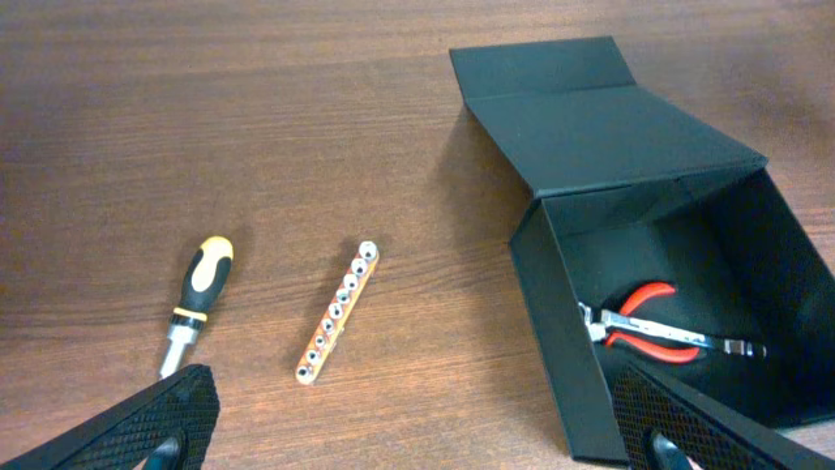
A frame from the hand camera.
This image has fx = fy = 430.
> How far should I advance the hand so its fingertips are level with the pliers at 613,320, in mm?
Roughly 207 mm
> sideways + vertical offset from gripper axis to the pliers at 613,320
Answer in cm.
Right by 15.9 cm, down by 14.0 cm
